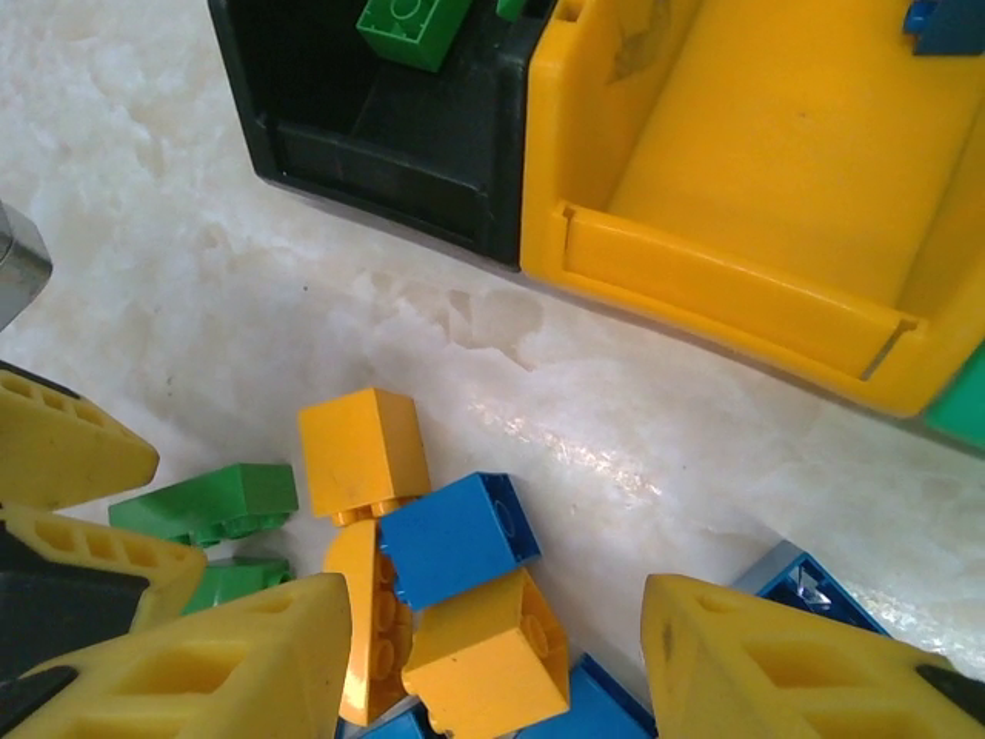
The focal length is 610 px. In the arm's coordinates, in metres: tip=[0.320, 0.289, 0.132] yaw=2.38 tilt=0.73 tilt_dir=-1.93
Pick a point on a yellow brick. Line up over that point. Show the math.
Yellow brick: pixel (487, 665)
Going straight down, the gripper lands at: (610, 550)
Offset right in the image ≈ -0.030 m
Offset up in the image ≈ -0.030 m
Image right, in the arm's axes = (cos(yaw), sin(yaw)) = (cos(2.38), sin(2.38)) = (-0.724, 0.690)
Image up, in the arm's axes = (-sin(yaw), cos(yaw)) = (-0.690, -0.724)
Move = offset right × image right + offset up × image up = -0.030 × (-0.724, 0.690) + (-0.030) × (-0.690, -0.724) = (0.042, 0.001) m
Target = tip + move = (0.320, 0.289) + (0.042, 0.001) = (0.362, 0.290) m
Distance to move = √(0.042² + 0.001²) = 0.042 m
Lined up before moving (within 0.02 m)? 0.042 ≥ 0.02, so no
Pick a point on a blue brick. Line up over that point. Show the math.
Blue brick: pixel (450, 542)
Going straight down, the gripper lands at: (610, 550)
Offset right in the image ≈ -0.045 m
Offset up in the image ≈ 0.004 m
Image right, in the arm's axes = (cos(yaw), sin(yaw)) = (cos(2.38), sin(2.38)) = (-0.724, 0.690)
Image up, in the arm's axes = (-sin(yaw), cos(yaw)) = (-0.690, -0.724)
Move = offset right × image right + offset up × image up = -0.045 × (-0.724, 0.690) + 0.004 × (-0.690, -0.724) = (0.030, -0.034) m
Target = tip + move = (0.320, 0.289) + (0.030, -0.034) = (0.350, 0.255) m
Distance to move = √(0.030² + (-0.034)²) = 0.045 m
Lined up before moving (within 0.02 m)? 0.045 ≥ 0.02, so no
